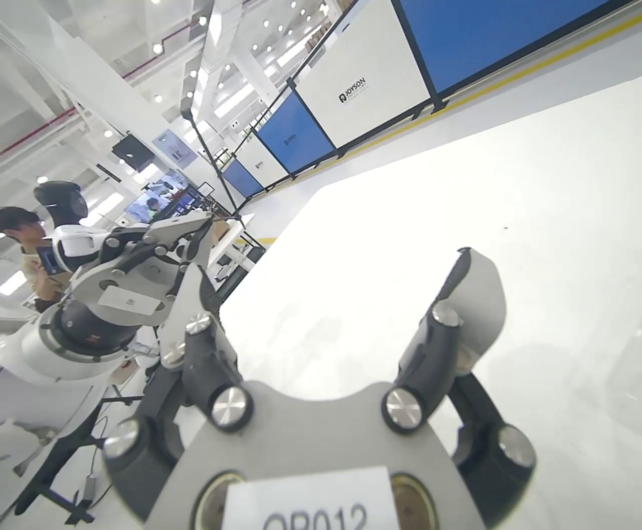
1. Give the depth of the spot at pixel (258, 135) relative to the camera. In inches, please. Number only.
139.3
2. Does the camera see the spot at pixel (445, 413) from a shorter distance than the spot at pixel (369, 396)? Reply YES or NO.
NO
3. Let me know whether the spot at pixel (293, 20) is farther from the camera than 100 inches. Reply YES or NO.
YES
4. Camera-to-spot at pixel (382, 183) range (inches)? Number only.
18.6
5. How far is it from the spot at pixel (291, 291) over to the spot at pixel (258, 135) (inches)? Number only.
149.5
